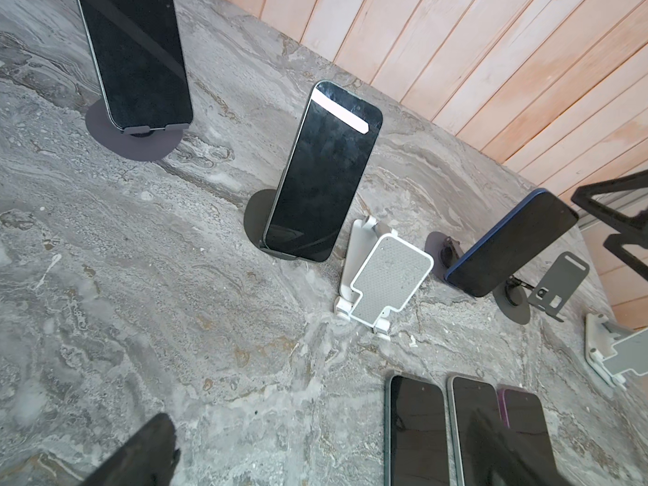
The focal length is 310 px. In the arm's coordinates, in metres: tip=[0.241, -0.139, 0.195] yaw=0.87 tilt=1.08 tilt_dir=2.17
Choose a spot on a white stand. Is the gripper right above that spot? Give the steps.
White stand: at (386, 271)
Where the gripper would land: (207, 446)
Offset right in the image ≈ 0.142 m
Offset up in the image ≈ 0.142 m
Image right, in the arm's axes = (cos(yaw), sin(yaw)) = (cos(0.87), sin(0.87)) = (0.645, 0.764)
Image up, in the arm's axes = (-sin(yaw), cos(yaw)) = (-0.764, 0.645)
Move = offset right × image right + offset up × image up = 0.142 × (0.645, 0.764) + 0.142 × (-0.764, 0.645) = (-0.017, 0.200) m
New position = tip + move = (0.241, -0.139) + (-0.017, 0.200) = (0.224, 0.061) m
Distance to move = √((-0.017)² + 0.200²) = 0.201 m
Lined up (within 0.02 m)? 0.201 ≥ 0.02, so no
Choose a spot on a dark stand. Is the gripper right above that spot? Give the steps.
Dark stand: at (150, 144)
Where the gripper would land: (207, 446)
Offset right in the image ≈ -0.101 m
Offset up in the image ≈ 0.251 m
Image right, in the arm's axes = (cos(yaw), sin(yaw)) = (cos(0.87), sin(0.87)) = (0.645, 0.764)
Image up, in the arm's axes = (-sin(yaw), cos(yaw)) = (-0.764, 0.645)
Move = offset right × image right + offset up × image up = -0.101 × (0.645, 0.764) + 0.251 × (-0.764, 0.645) = (-0.257, 0.085) m
New position = tip + move = (0.241, -0.139) + (-0.257, 0.085) = (-0.016, -0.054) m
Distance to move = √((-0.257)² + 0.085²) = 0.271 m
Lined up (within 0.02 m)? 0.271 ≥ 0.02, so no
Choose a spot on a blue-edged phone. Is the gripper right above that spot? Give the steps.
Blue-edged phone: at (542, 218)
Where the gripper would land: (207, 446)
Offset right in the image ≈ 0.304 m
Offset up in the image ≈ 0.201 m
Image right, in the arm's axes = (cos(yaw), sin(yaw)) = (cos(0.87), sin(0.87)) = (0.645, 0.764)
Image up, in the arm's axes = (-sin(yaw), cos(yaw)) = (-0.764, 0.645)
Move = offset right × image right + offset up × image up = 0.304 × (0.645, 0.764) + 0.201 × (-0.764, 0.645) = (0.043, 0.362) m
New position = tip + move = (0.241, -0.139) + (0.043, 0.362) = (0.284, 0.223) m
Distance to move = √(0.043² + 0.362²) = 0.365 m
Lined up (within 0.02 m)? 0.365 ≥ 0.02, so no
